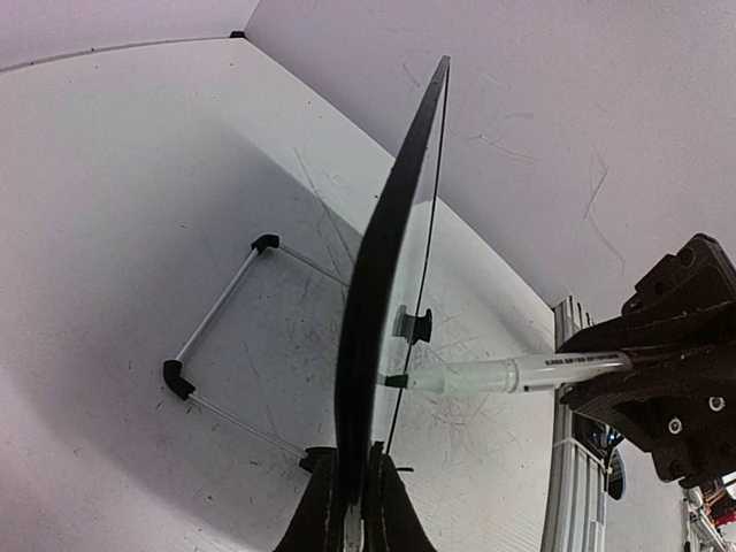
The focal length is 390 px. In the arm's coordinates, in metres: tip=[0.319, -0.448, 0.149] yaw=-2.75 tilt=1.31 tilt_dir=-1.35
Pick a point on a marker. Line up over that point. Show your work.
Marker: at (535, 373)
Going straight down, the gripper lands at: (218, 520)
Offset right in the image ~ 0.030 m
Offset up in the image ~ 0.017 m
Image right, in the arm's axes = (cos(yaw), sin(yaw)) = (cos(-2.75), sin(-2.75)) = (-0.924, -0.382)
Image up, in the arm's axes = (-sin(yaw), cos(yaw)) = (0.382, -0.924)
Move = offset right * image right + offset up * image up = 0.030 * (-0.924, -0.382) + 0.017 * (0.382, -0.924) = (-0.021, -0.027) m
Goal = tip + move = (0.319, -0.448) + (-0.021, -0.027) = (0.298, -0.475) m
Distance to move = sqrt((-0.021)**2 + (-0.027)**2) = 0.034 m
Lined up already (within 0.02 m)? 0.034 >= 0.02, so no
